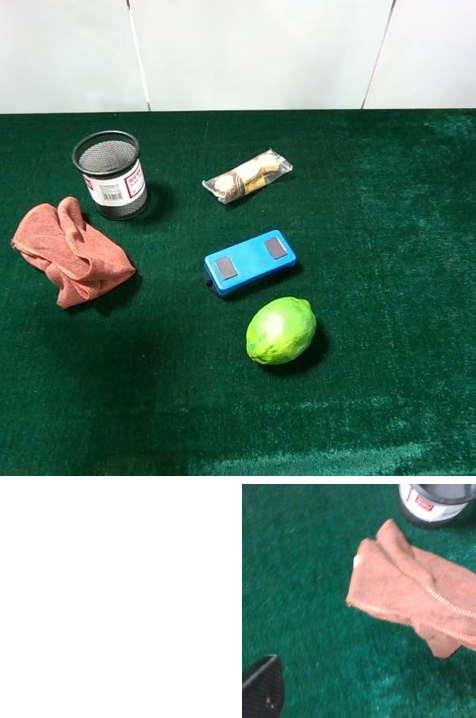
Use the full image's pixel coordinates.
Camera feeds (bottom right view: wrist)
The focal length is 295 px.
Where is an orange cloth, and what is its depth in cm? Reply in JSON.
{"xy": [422, 601], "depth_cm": 30.8}
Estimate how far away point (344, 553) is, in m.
0.34
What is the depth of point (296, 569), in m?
0.34
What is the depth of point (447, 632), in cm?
31.1
